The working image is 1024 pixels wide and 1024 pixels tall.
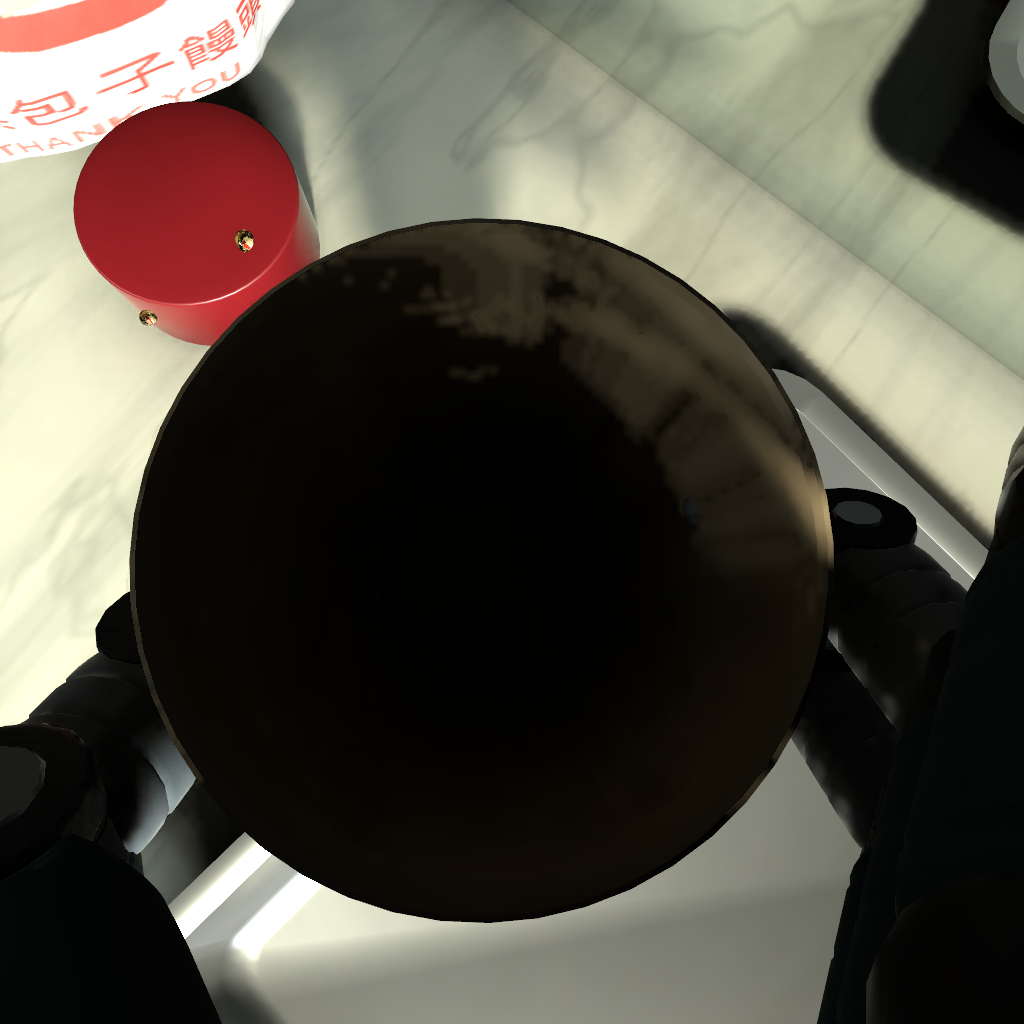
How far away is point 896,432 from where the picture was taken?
352mm

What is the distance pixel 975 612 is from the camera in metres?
0.069

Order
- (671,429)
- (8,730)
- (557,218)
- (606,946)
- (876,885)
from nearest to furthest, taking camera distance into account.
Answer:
(876,885) → (8,730) → (671,429) → (606,946) → (557,218)

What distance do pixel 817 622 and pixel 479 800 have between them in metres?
0.058

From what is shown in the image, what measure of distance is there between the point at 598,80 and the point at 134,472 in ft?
0.899

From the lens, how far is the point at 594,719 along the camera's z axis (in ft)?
0.496

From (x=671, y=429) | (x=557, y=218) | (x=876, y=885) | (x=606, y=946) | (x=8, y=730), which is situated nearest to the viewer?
(x=876, y=885)

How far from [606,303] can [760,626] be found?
4.7cm

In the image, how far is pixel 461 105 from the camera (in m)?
0.371

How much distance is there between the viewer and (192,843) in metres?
0.314

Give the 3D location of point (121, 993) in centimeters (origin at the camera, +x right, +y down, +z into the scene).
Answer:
(-3.5, 4.3, 7.2)

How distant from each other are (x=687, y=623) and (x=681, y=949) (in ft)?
0.767

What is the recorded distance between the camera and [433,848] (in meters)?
0.102

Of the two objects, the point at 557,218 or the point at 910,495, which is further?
the point at 557,218

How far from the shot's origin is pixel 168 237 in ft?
1.020

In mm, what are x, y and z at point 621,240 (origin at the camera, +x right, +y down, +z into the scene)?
(49, -122, 363)

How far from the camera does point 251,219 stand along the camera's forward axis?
313 mm

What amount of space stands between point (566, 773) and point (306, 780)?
0.142 ft

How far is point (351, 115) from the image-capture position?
368mm

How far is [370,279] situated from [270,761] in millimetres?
62

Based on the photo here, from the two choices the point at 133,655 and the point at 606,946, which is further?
the point at 606,946

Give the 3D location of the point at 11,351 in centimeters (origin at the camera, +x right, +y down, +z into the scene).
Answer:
(-21.4, -6.9, 34.4)

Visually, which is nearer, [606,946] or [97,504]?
[606,946]
